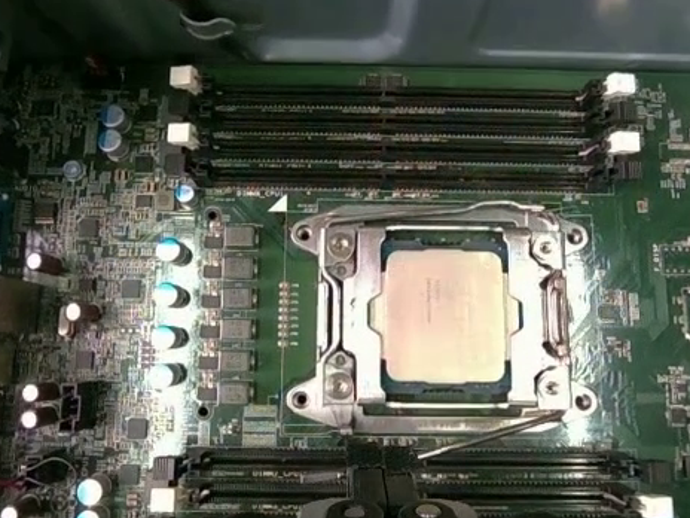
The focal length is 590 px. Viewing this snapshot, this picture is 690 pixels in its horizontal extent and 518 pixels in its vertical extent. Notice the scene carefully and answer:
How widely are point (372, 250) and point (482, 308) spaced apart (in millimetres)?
41

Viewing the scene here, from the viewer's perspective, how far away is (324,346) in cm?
19.5

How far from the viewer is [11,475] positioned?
191 millimetres

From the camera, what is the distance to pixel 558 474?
0.191m

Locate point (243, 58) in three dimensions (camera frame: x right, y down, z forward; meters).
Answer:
(-0.037, -0.073, 0.213)

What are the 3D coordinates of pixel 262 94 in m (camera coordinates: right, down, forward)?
(-0.029, -0.058, 0.206)

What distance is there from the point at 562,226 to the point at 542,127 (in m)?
0.036

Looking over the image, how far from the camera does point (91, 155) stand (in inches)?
8.16

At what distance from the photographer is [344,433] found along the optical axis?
0.192 m

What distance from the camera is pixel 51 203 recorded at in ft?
0.670

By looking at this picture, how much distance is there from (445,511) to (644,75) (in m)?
0.178

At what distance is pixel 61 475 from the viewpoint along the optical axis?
191 mm

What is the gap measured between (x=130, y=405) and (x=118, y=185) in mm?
76

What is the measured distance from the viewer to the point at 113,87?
21.1 cm
